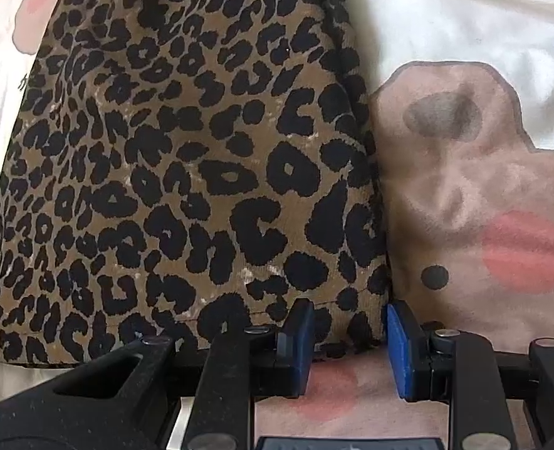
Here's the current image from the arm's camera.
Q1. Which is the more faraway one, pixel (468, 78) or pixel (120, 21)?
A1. Pixel (120, 21)

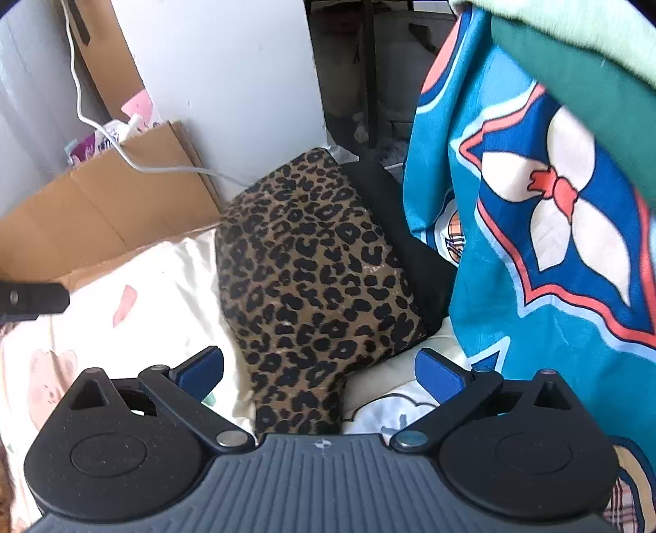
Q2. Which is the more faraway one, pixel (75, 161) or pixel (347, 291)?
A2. Pixel (75, 161)

